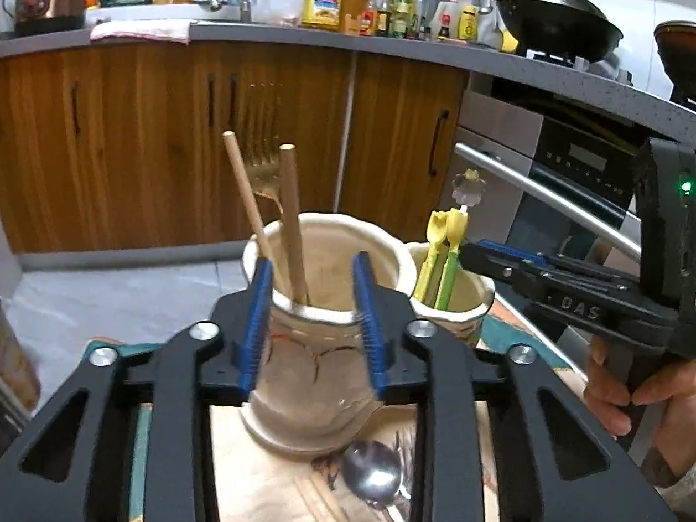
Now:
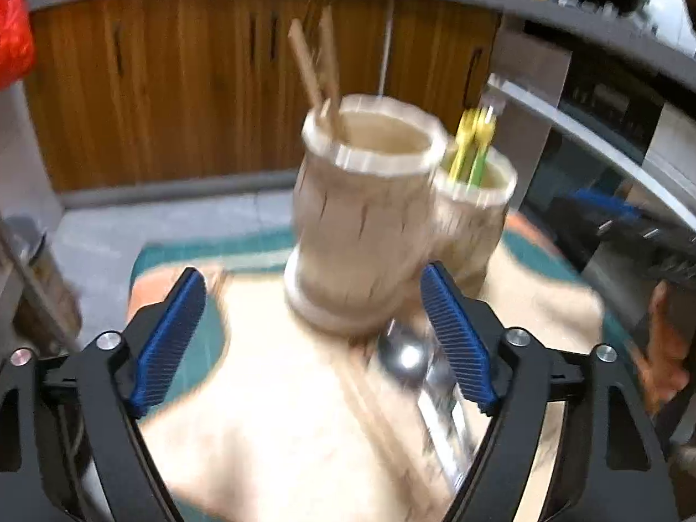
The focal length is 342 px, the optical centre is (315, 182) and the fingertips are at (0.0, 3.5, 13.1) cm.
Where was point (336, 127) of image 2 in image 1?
[289, 240]
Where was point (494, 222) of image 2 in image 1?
[472, 330]
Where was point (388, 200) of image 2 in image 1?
[344, 344]
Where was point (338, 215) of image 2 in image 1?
[289, 359]
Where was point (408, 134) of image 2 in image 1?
[374, 245]
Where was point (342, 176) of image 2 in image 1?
[290, 321]
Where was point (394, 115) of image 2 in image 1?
[354, 226]
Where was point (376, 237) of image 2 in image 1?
[334, 381]
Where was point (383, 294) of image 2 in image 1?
[346, 419]
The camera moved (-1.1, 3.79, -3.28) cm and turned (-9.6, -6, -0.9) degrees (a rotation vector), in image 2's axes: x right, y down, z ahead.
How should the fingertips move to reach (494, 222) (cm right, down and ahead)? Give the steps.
Match in image 1: (472, 330)
Lens distortion: too large to triangulate
Depth ~ 22.1 cm
Right of the camera ~ 12.9 cm
Down from the camera ~ 2.9 cm
Offset = (right, down, depth) - fingertips = (12.9, 2.9, 22.1) - (0.0, 3.5, 13.1) = (12.9, -0.6, 9.0) cm
Would closing now pinch that exact spot? no
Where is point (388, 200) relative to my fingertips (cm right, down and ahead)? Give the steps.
Match in image 1: (344, 344)
Lens distortion: too large to triangulate
Depth ~ 17.7 cm
Right of the camera = (x - centre x) * depth / focal length = (388 - 315) * 17.7 / 342 = 3.8 cm
Down from the camera = (y - centre y) * depth / focal length = (200 - 182) * 17.7 / 342 = 0.9 cm
Offset = (right, down, depth) - fingertips = (3.8, 0.9, 17.7) - (0.0, 3.5, 13.1) = (3.8, -2.6, 4.6) cm
Would closing now pinch that exact spot? no
